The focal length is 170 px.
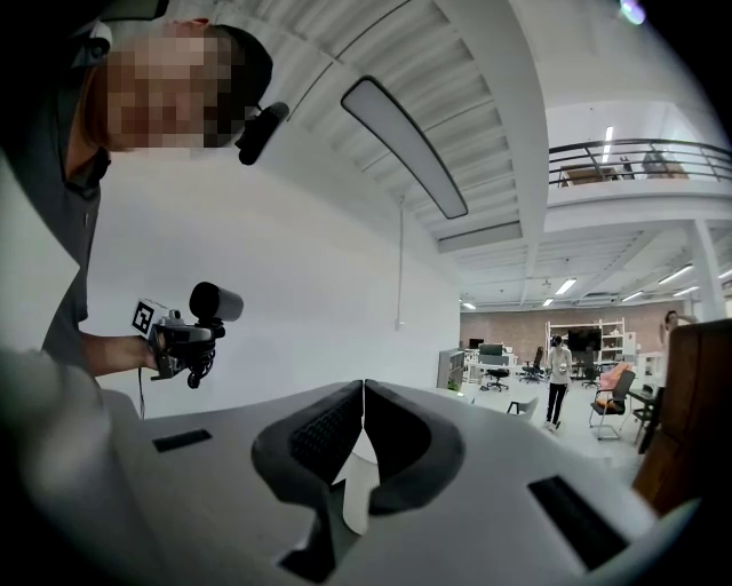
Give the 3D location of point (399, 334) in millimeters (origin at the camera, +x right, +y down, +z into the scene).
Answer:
(299, 339, 1439)

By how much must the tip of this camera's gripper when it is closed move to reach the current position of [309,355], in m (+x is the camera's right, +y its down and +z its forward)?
(-0.288, 0.268, 0.764)

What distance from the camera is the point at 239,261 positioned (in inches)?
25.97

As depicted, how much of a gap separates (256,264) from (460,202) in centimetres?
132.3

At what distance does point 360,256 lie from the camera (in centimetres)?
118.5

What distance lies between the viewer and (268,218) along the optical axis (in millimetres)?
755

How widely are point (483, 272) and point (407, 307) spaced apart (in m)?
2.439

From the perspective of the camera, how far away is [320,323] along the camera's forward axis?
0.935 m

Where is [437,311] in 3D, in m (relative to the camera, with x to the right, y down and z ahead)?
(0.889, 0.206, 2.016)

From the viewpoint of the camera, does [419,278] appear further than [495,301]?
No

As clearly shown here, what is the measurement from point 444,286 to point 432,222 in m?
0.883

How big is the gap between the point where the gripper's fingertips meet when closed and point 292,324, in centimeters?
80.3

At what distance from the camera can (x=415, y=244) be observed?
5.748 feet

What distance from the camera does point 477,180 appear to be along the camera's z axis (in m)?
1.126

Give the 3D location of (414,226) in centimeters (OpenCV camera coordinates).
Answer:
(54.5, -75.6, 177.9)

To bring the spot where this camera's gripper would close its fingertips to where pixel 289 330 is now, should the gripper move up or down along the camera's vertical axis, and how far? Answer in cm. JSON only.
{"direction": "down", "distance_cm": 12.1}

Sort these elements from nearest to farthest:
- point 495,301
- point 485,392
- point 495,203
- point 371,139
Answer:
point 371,139, point 495,203, point 485,392, point 495,301

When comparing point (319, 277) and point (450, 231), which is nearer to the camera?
point (319, 277)

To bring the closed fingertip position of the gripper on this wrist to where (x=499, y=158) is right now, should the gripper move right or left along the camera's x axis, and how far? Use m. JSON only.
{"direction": "right", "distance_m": 0.984}

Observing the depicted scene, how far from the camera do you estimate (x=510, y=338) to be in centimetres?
447.4

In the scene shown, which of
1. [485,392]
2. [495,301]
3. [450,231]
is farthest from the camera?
[495,301]

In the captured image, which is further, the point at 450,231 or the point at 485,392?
the point at 485,392

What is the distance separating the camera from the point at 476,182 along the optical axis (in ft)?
3.786

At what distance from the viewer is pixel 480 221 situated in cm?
163.6

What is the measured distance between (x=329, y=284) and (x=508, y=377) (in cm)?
489.3

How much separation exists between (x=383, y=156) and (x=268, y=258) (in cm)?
110.3

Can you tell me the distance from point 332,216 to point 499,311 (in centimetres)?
617.2
